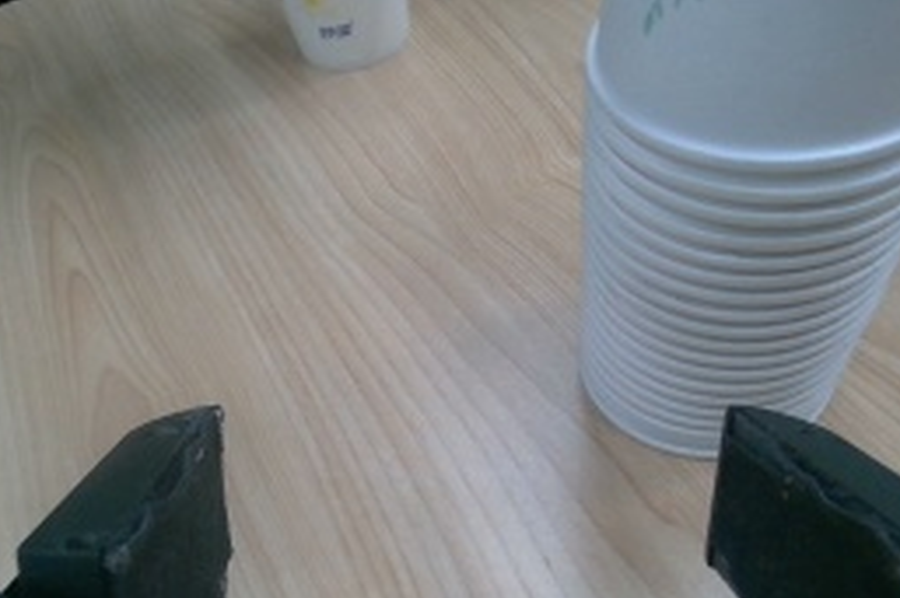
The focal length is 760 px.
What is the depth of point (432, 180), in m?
0.30
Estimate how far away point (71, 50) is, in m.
0.40
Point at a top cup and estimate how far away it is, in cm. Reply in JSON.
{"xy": [772, 75], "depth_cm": 12.2}
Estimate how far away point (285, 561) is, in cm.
21.8
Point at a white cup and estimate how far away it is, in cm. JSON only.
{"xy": [344, 33], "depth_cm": 32.9}
